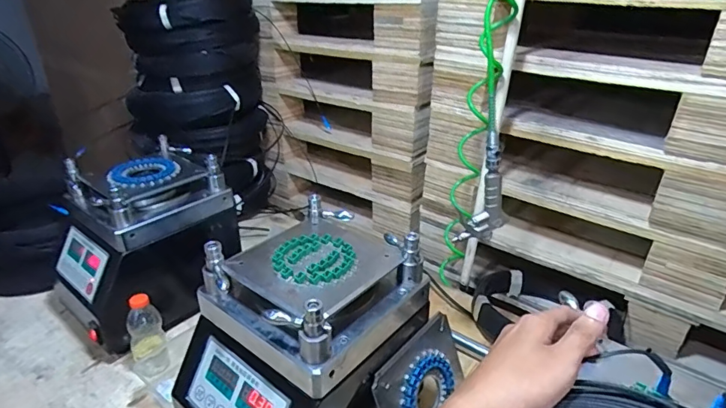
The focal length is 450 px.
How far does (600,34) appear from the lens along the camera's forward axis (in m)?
1.064

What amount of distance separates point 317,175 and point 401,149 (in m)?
0.326

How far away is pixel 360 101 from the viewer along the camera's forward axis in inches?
43.23

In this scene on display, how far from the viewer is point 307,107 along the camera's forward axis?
136.4cm

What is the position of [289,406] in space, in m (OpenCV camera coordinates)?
(-0.078, 0.218, 0.483)

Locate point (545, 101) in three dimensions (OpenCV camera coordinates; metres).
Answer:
(0.424, -0.238, 1.043)

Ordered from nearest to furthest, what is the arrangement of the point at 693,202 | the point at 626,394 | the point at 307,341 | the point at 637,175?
the point at 626,394, the point at 307,341, the point at 693,202, the point at 637,175

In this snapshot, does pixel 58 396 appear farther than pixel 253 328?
Yes

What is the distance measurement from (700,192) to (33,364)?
1.136 m

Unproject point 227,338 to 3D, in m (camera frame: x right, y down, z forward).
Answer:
(-0.167, 0.166, 0.554)

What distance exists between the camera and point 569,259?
87.7cm

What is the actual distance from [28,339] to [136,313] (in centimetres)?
29.9

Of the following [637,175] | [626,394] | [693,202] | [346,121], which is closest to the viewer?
[626,394]

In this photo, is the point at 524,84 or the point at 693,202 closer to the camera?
the point at 693,202

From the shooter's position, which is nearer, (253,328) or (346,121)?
(253,328)

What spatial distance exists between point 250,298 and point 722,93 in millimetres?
720

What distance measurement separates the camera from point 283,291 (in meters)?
0.518

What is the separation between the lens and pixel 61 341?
0.825 m

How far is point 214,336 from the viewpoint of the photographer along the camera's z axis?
567 mm

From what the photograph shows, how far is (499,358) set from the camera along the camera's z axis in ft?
1.122

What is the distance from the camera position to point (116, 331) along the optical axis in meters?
0.781

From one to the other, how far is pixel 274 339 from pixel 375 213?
73.7 centimetres

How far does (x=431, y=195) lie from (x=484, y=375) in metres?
0.714
